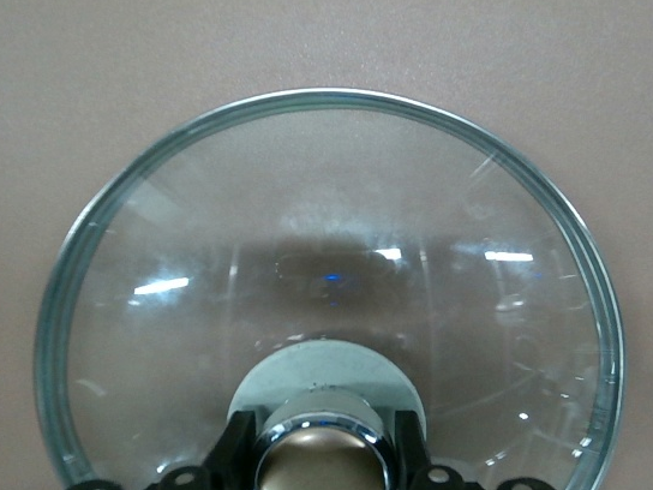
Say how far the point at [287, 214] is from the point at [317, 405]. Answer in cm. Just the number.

7.9

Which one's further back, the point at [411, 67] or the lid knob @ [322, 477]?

point at [411, 67]

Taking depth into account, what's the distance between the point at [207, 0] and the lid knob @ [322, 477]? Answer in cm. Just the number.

17.2

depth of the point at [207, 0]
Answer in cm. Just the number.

17.9

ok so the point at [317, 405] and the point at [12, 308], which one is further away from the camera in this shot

point at [12, 308]

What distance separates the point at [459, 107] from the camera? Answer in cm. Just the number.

17.8

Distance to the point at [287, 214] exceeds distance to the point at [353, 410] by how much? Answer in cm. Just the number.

4.9

